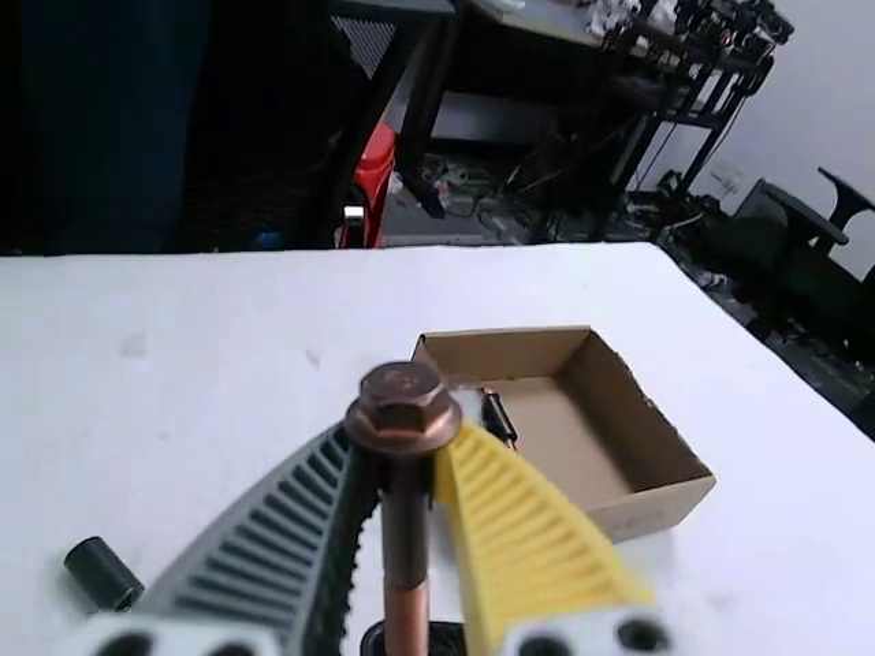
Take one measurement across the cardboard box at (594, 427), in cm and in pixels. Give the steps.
Actual size ≈ 17.3 cm
Edges: (490, 332), (688, 513)
Apparent size = √((688 − 490)² + (513 − 332)²) = 268 px
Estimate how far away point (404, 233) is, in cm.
230.8
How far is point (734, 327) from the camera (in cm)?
68.1
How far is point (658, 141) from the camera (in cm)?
328.4
